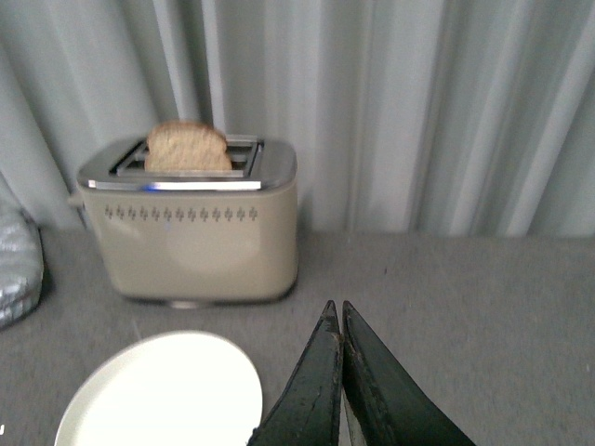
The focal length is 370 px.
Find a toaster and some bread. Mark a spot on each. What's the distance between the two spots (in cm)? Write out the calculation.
Toaster: pixel (182, 237), depth: about 42.4 cm
Bread: pixel (180, 144), depth: about 43.2 cm
Difference across the image: about 10.9 cm
Depth difference = 43.2 - 42.4 = 0.8 cm
Distance = sqrt(difference across the image^2 + depth difference^2) = sqrt(10.9^2 + 0.8^2) = 10.9 cm
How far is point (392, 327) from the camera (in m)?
0.465
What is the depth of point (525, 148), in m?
0.597
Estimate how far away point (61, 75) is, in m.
0.540
